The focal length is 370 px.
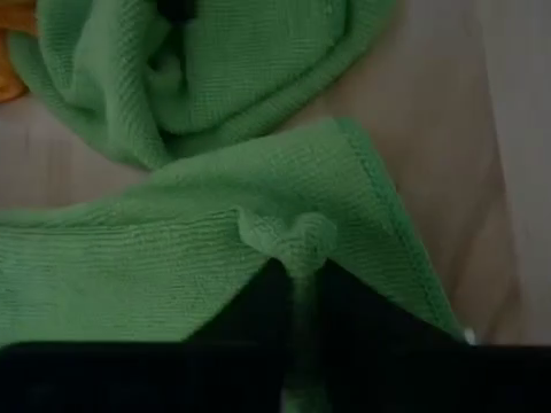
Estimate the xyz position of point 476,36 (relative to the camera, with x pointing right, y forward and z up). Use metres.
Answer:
(0.065, 0.121, 0.055)

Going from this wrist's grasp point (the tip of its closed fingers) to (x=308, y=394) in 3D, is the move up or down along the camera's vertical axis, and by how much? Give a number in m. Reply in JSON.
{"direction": "down", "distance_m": 0.028}

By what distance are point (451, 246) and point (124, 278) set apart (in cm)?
10.7

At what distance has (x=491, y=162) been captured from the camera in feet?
0.377

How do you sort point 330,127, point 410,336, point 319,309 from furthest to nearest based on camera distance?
point 330,127
point 319,309
point 410,336

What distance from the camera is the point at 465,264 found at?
0.373 ft

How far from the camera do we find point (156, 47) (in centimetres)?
12.5

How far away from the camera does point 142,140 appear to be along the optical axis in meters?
0.128

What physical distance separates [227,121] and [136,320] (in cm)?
7.7

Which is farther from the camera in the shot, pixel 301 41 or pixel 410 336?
pixel 301 41

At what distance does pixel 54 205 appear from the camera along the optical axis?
0.167 m

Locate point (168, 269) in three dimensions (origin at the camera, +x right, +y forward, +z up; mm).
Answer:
(-35, 121, -21)

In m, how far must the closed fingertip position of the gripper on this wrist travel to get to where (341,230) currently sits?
0.017

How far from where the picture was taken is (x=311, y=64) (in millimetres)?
124

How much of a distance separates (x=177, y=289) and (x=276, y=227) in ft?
0.139

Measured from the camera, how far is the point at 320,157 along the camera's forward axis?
0.116m

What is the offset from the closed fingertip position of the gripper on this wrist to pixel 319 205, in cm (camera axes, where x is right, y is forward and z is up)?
(0.5, 0.6, 2.0)

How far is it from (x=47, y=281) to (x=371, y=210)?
0.115 m

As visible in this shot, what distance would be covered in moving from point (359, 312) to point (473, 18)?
0.354 ft

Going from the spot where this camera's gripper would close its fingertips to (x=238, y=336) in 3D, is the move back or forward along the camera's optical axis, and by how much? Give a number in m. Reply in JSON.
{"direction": "back", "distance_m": 0.050}

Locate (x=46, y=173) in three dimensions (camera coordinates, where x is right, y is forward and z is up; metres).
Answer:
(-0.107, 0.171, 0.015)

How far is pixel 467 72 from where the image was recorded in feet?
0.394

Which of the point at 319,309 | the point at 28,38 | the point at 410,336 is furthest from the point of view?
the point at 28,38

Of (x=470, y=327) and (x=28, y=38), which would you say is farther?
(x=28, y=38)

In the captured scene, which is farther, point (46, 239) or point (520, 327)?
point (46, 239)

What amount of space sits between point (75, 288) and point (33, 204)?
0.066m

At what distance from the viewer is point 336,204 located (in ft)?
0.376
